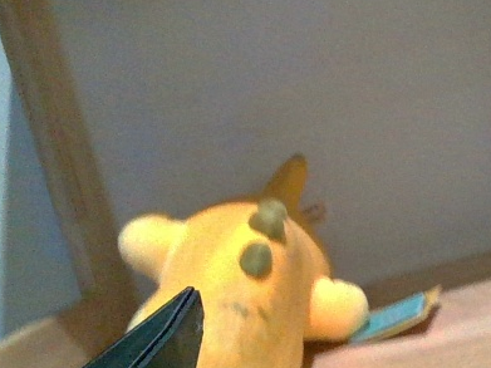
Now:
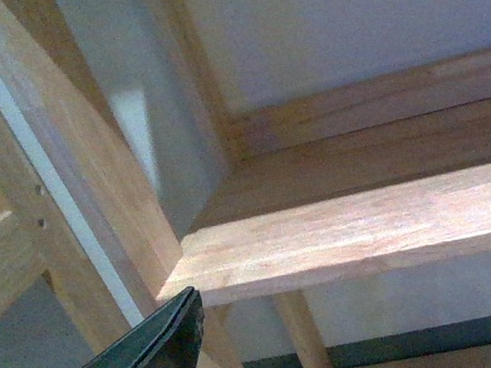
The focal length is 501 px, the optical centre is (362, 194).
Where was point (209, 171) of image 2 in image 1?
out of view
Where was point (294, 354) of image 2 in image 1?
out of view
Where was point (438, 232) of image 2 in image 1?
out of view
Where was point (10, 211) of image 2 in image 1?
out of view
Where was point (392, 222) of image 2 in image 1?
out of view
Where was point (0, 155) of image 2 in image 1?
out of view
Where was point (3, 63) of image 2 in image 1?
out of view
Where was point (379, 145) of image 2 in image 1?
out of view
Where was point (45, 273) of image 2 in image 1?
out of view
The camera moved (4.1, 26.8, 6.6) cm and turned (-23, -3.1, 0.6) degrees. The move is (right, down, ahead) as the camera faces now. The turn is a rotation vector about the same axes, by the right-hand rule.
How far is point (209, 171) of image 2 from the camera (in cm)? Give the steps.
In image 1: out of view, so can't triangulate
Depth by eye ≈ 65.1 cm
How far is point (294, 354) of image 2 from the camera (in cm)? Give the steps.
In image 1: out of view, so can't triangulate
Depth by eye ≈ 82.0 cm
